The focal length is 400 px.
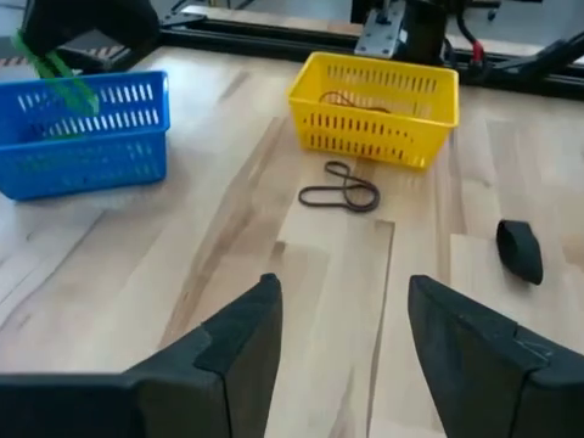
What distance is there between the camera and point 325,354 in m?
0.23

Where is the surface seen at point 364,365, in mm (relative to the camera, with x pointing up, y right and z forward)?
(-86, 43, 229)

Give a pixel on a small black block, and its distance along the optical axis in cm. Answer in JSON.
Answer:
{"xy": [517, 248], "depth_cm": 27.0}

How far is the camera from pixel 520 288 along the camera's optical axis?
0.27m

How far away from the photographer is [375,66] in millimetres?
412

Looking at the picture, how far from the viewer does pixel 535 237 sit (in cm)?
27.7

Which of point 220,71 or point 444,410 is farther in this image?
point 220,71

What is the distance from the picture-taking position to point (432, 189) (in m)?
0.35

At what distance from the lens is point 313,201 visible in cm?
33.5

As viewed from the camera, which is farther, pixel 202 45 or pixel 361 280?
pixel 202 45

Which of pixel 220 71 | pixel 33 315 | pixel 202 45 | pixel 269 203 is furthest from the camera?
pixel 202 45

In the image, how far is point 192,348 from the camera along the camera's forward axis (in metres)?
0.07

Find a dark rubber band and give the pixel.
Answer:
(340, 192)

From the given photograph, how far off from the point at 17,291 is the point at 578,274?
15.48 inches

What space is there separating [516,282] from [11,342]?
33.1 centimetres

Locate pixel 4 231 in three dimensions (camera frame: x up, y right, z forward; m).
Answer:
(-0.010, -0.219, 0.309)

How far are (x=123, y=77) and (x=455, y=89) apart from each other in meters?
0.31

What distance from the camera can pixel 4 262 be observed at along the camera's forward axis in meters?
0.29

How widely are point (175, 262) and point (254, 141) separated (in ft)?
0.53
